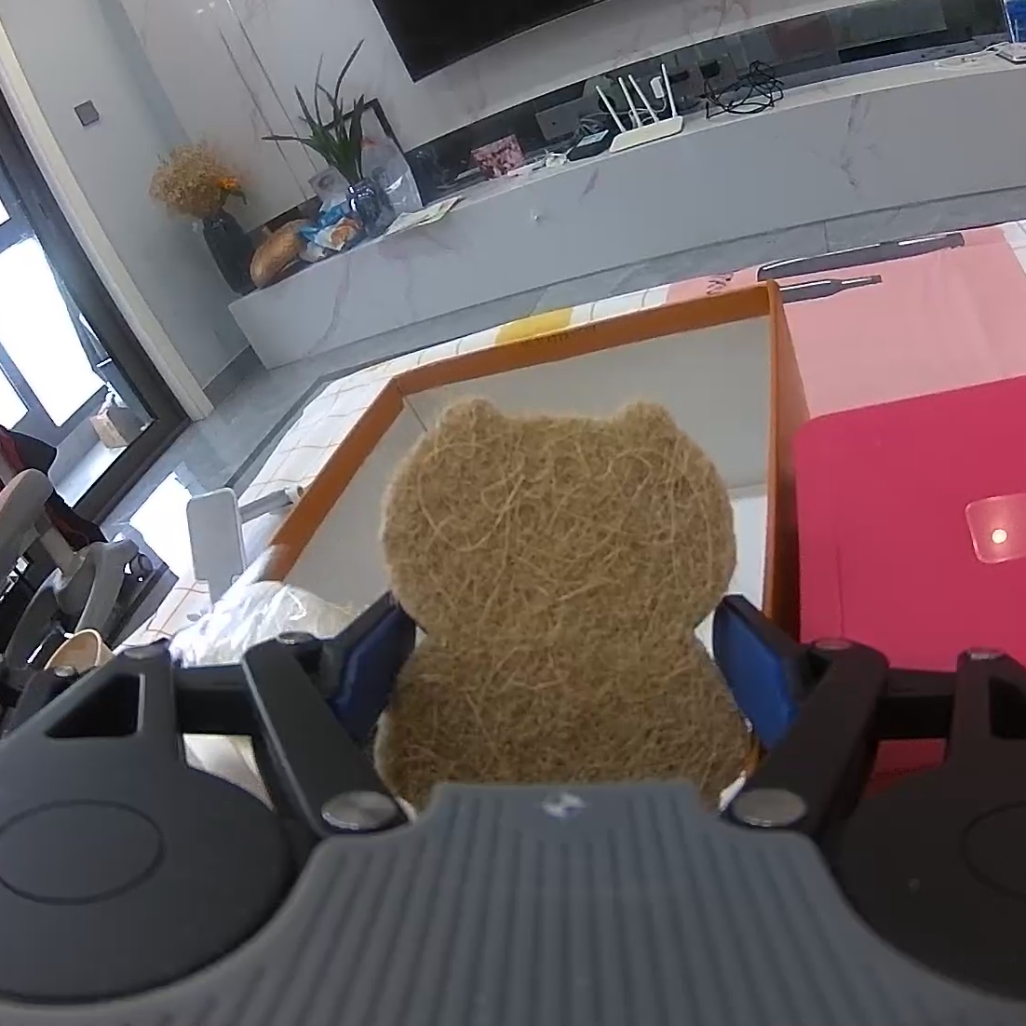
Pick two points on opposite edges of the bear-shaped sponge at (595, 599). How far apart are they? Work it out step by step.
Actual size ≈ 5.3 cm
Edges: (402, 603), (721, 598)
Apparent size = sqrt((721 - 402)^2 + (603 - 598)^2) = 319 px
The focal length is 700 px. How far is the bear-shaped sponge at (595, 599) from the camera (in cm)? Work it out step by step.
Depth = focal length * actual size / apparent size = 700 * 5.3 / 319 = 11.6 cm
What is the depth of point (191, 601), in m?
0.506
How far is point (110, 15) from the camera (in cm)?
188.1
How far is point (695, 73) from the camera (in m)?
1.663
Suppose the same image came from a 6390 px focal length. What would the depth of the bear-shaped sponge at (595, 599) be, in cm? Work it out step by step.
Depth = focal length * actual size / apparent size = 6390 * 5.3 / 319 = 106.2 cm
